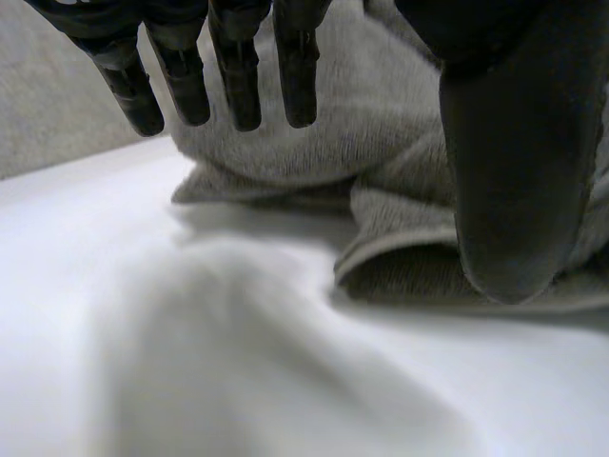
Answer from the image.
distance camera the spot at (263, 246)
259 mm
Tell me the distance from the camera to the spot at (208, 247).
267 mm
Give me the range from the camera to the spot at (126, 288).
237 mm
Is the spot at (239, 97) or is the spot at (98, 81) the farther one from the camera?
The spot at (98, 81)
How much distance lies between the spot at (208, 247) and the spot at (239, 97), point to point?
146 mm
